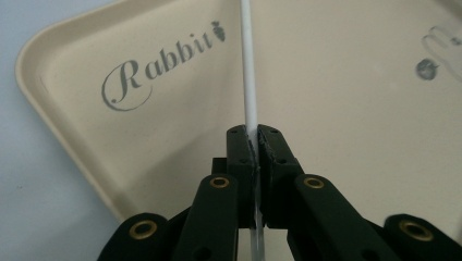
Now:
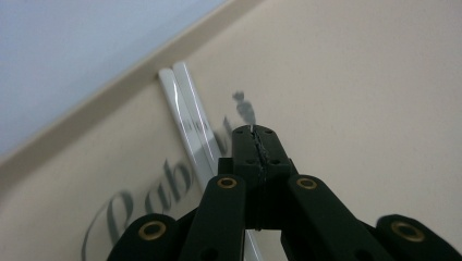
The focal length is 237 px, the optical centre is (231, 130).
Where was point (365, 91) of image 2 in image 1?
[304, 35]
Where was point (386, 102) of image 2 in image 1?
[318, 43]
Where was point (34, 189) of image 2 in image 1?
[76, 49]
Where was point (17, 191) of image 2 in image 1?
[66, 47]
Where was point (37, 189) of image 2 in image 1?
[78, 50]
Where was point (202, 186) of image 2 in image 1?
[184, 66]
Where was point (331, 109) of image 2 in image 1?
[279, 40]
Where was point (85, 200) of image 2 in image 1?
[107, 61]
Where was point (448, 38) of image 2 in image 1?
[369, 16]
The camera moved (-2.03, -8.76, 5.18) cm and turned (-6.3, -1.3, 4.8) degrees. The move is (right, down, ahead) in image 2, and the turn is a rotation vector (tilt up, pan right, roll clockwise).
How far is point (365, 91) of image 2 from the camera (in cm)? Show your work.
Match in image 1: (304, 35)
Lens distortion: small
Without the rotation = (304, 35) rotated by (6.3, 1.3, -4.8) degrees = (304, -4)
Parallax in y = -4 - 91 = -95 px
Pixels from centre = -4 - 130 = -134 px
Depth = (focal length × move down - pixels from centre × move ahead) / parallax = (237 × (-8.76) - (-134) × 5.18) / (-95) = (-2076.12 - (-694.12)) / (-95) = -1382 / (-95) = 14.5 cm
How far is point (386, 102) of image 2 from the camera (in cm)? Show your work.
Match in image 1: (318, 43)
Lens distortion: small
Without the rotation = (318, 43) rotated by (6.3, 1.3, -4.8) degrees = (320, 3)
Parallax in y = 3 - 102 = -99 px
Pixels from centre = 3 - 130 = -127 px
Depth = (focal length × move down - pixels from centre × move ahead) / parallax = (237 × (-8.76) - (-127) × 5.18) / (-99) = (-2076.12 - (-657.86)) / (-99) = -1418.26 / (-99) = 14.3 cm
